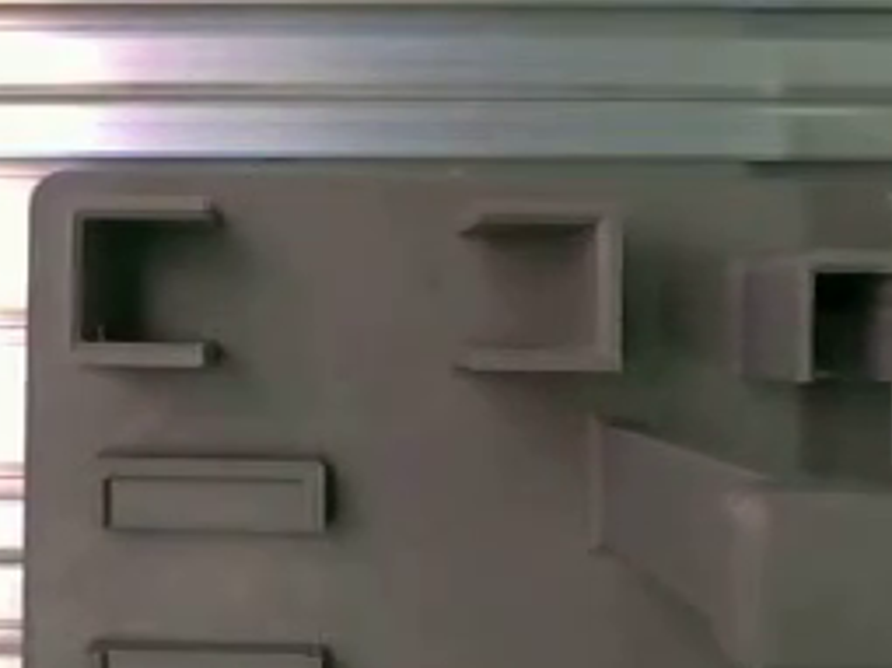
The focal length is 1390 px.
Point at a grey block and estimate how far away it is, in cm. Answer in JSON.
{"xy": [806, 575], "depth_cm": 20.8}
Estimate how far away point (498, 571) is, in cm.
34.7
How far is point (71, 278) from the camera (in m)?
0.31
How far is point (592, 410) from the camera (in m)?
0.35
